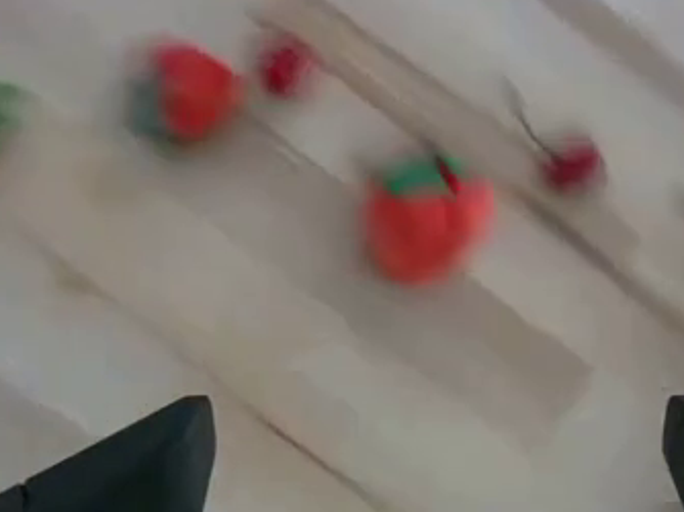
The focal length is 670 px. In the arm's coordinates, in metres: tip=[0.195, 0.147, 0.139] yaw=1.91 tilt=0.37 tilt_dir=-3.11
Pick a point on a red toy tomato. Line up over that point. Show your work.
Red toy tomato: at (429, 203)
Going straight down, the gripper lands at: (379, 358)
Gap right in the image ≈ 0.015 m
Gap up in the image ≈ 0.056 m
Image right, in the arm's axes = (cos(yaw), sin(yaw)) = (cos(1.91), sin(1.91)) = (-0.333, 0.943)
Image up, in the arm's axes = (-sin(yaw), cos(yaw)) = (-0.943, -0.333)
Move = gap right × image right + gap up × image up = 0.015 × (-0.333, 0.943) + 0.056 × (-0.943, -0.333) = (-0.058, -0.005) m
New position = tip + move = (0.195, 0.147) + (-0.058, -0.005) = (0.137, 0.142) m
Distance to move = √((-0.058)² + (-0.005)²) = 0.058 m
Already lined up (within 0.02 m)? 0.058 ≥ 0.02, so no
